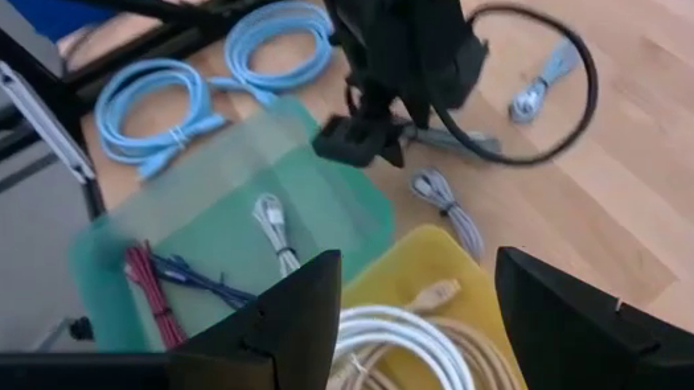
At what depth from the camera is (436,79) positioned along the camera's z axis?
0.27 metres

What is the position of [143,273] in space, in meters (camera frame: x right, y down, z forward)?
(-0.200, 0.077, 0.434)

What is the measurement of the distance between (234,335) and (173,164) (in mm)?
482

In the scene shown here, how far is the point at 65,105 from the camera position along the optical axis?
1.864 ft

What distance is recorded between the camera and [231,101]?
539mm

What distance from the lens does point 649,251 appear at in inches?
13.46

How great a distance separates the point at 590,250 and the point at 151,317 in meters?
0.41

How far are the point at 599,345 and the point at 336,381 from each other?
0.29 metres

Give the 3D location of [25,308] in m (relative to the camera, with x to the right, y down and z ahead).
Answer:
(-1.075, 0.382, 1.498)

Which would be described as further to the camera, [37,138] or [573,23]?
[37,138]

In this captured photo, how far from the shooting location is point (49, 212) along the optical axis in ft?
5.54

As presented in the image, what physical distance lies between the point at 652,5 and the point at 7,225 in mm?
2085

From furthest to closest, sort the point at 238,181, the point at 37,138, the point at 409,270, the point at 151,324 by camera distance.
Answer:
the point at 37,138 > the point at 238,181 > the point at 151,324 > the point at 409,270

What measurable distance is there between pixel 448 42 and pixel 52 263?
174.2 centimetres

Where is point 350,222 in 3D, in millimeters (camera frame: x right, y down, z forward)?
(5, 27, 420)

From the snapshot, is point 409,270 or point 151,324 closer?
point 409,270

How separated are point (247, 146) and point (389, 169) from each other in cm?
15.3

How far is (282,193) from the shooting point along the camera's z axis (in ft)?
1.50

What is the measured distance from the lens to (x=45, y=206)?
170.7cm

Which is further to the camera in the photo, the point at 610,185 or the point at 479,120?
the point at 479,120

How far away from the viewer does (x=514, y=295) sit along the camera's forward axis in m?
0.09

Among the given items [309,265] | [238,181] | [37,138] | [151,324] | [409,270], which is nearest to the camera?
[309,265]

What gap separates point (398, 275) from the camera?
0.35 meters
